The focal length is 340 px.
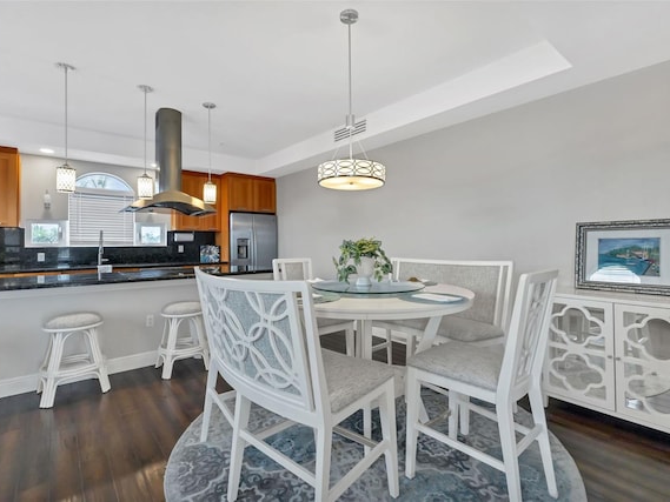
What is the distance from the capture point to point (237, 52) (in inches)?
93.9

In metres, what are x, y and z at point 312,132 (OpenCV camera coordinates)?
(-0.26, -1.42, 4.06)

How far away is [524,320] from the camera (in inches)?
52.5

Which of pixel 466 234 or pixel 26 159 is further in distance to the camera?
pixel 26 159

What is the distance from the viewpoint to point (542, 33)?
6.02 feet

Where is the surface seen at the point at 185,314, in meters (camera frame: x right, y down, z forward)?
(-1.25, 0.53, 2.87)

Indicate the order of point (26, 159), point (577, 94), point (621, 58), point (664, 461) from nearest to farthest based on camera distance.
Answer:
point (664, 461) → point (621, 58) → point (577, 94) → point (26, 159)

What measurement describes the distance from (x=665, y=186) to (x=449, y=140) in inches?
66.5

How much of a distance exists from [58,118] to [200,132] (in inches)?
54.3

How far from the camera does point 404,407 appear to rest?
7.35 ft

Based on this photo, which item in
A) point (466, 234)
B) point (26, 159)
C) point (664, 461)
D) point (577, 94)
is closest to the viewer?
point (664, 461)

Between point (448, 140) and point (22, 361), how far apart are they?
4.01 meters

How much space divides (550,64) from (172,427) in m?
3.36

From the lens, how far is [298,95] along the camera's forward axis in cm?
308

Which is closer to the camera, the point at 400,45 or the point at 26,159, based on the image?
the point at 400,45

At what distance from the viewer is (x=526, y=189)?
2777 millimetres

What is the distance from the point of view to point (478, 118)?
3084mm

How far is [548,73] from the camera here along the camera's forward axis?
7.43 feet

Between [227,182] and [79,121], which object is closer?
[79,121]

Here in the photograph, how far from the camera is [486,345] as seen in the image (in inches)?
83.2

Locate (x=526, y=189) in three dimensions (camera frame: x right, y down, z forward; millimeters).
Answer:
(1585, -505, 2777)

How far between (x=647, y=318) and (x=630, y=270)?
0.45 m

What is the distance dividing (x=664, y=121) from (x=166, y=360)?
3.94m
